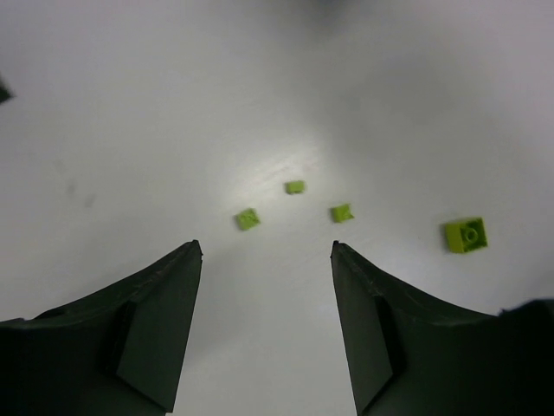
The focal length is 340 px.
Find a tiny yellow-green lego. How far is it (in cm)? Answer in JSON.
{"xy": [297, 186], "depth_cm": 32.2}
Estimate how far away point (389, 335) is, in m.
0.073
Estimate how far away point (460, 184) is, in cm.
36.7
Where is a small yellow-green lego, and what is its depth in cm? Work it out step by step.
Pixel: (247, 218)
Edge pixels: (237, 224), (257, 214)
Size in the image = √((257 − 237)² + (224 − 214)²) = 22 px
Actual size ≈ 2.0 cm
Distance from the camera = focal length × actual size ÷ size in the image = 340 × 2.0 ÷ 22 = 30.9 cm
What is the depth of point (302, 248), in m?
0.324
